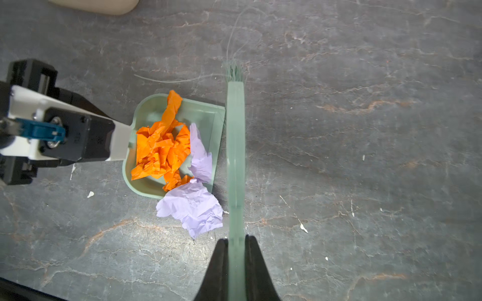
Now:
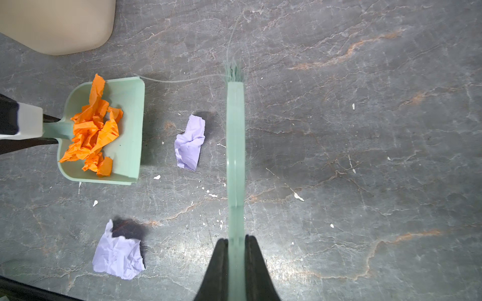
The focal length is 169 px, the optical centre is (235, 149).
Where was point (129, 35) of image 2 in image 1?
[159, 14]
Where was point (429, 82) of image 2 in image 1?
[422, 153]
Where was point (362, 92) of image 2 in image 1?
[372, 147]
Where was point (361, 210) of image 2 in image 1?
[352, 249]
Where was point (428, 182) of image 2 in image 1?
[404, 235]
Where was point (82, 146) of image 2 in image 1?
moved
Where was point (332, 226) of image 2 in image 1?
[326, 258]
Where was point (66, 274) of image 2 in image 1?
[43, 267]
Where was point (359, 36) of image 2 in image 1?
[380, 95]
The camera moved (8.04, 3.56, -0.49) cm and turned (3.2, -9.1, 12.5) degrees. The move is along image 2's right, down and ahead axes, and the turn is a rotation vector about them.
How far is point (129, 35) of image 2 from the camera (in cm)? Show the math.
In image 1: (159, 14)
Lens distortion: small, but non-square pixels can throw off triangulation
Depth by eye ≈ 33.1 cm
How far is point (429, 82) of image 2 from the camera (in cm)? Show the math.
In image 1: (422, 153)
Lens distortion: small
Without the rotation = (422, 153) rotated by (-3.2, 9.1, -12.5) degrees = (490, 111)
Disparity in x = 490 − 429 = 61 px
Pixels from centre = 490 − 235 = 255 px
Depth = (focal length × move right − pixels from centre × move ahead) / disparity = (169 × 8.04 − 255 × (-0.49)) / 61 = (1358.76 − (-124.95)) / 61 = 1483.71 / 61 = 24.3 cm
